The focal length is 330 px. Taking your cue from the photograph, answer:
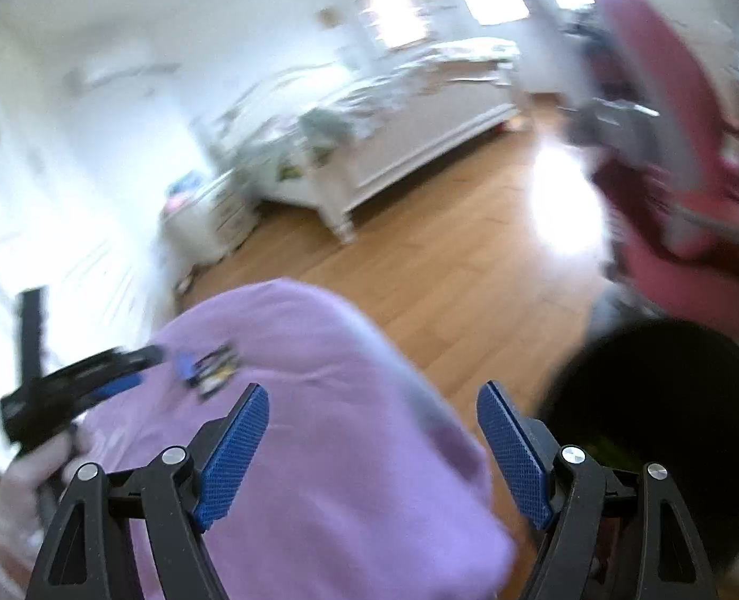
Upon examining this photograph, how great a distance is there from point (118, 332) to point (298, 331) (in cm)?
128.1

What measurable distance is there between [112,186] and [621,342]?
3.072 metres

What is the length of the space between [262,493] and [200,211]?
8.724 ft

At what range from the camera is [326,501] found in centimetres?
15.2

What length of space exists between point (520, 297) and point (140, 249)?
2.554m

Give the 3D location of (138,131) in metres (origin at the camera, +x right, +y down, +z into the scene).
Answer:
(-2.093, -1.544, 2.163)

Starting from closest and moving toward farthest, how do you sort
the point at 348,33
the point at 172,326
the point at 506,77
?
the point at 172,326
the point at 506,77
the point at 348,33

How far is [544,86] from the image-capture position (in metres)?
2.449

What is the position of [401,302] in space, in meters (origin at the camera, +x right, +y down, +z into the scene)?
(0.116, 0.008, 1.178)

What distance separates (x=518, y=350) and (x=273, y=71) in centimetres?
366.5

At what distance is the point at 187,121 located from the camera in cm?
265.6

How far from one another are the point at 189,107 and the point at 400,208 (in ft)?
8.688

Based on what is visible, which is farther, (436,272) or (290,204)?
(290,204)

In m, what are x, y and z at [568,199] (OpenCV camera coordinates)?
(0.882, -0.451, 1.226)

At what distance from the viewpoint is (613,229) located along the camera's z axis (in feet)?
1.686

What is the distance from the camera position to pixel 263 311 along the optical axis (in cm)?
33.6

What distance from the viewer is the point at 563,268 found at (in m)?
0.953

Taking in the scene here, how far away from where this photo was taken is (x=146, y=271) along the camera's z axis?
194.9cm

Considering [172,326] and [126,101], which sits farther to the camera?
[126,101]

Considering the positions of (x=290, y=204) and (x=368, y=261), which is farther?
(x=290, y=204)

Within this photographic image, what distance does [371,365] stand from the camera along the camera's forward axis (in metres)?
0.223

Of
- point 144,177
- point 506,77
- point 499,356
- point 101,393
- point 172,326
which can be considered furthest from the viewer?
point 144,177

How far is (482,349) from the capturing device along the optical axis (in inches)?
34.40
